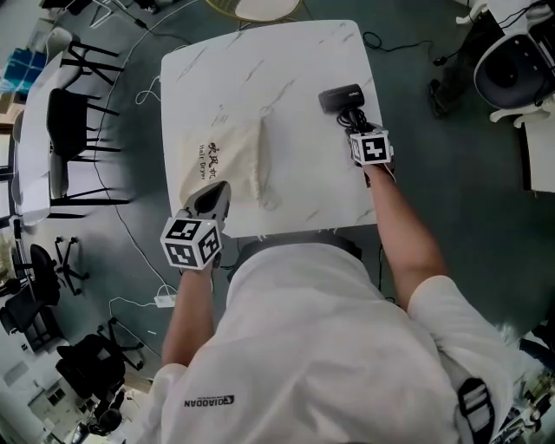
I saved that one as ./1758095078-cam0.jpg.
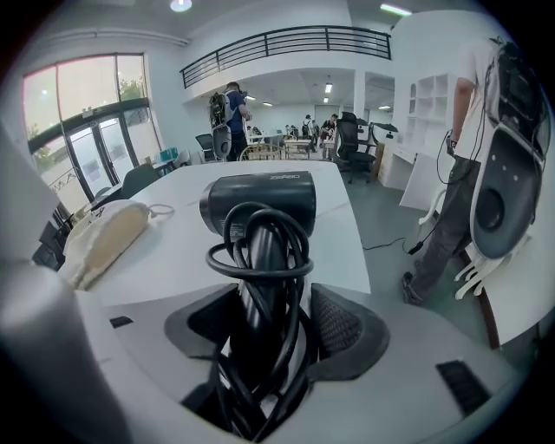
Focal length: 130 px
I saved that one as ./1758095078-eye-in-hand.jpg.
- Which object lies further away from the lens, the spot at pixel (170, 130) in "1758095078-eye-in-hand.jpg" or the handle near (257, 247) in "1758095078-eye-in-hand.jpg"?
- the spot at pixel (170, 130) in "1758095078-eye-in-hand.jpg"
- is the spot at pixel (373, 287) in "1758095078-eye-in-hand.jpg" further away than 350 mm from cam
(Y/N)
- Y
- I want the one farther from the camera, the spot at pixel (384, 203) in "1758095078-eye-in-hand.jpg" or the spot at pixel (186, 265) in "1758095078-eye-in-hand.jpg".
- the spot at pixel (384, 203) in "1758095078-eye-in-hand.jpg"
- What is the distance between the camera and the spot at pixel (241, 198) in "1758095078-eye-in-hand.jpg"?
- 114 mm
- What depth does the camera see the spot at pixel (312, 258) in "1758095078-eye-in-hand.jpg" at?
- 135 mm
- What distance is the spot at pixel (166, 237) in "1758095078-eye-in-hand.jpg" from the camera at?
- 173 mm
